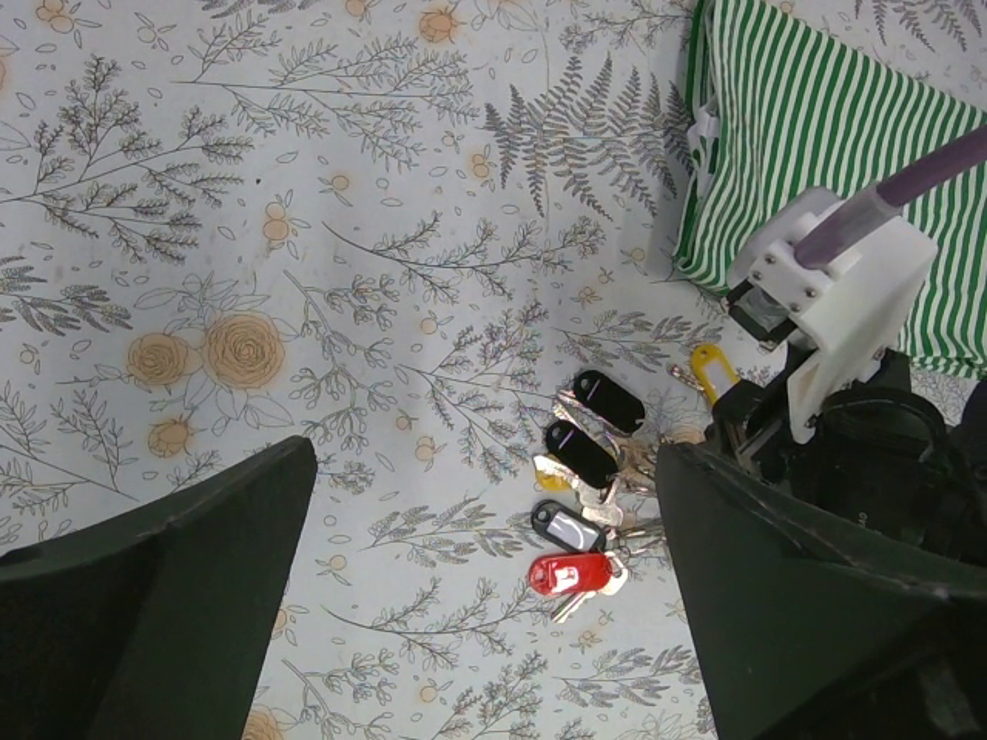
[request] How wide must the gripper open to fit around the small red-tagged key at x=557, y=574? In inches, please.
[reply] 0.8 inches.
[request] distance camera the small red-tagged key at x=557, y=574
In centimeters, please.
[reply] 34.3 centimeters.
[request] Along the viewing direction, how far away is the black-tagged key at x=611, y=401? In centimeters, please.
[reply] 35.2 centimeters.
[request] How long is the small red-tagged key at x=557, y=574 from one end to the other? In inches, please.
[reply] 1.9 inches.
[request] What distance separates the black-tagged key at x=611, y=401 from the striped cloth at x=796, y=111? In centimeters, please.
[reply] 22.6 centimeters.
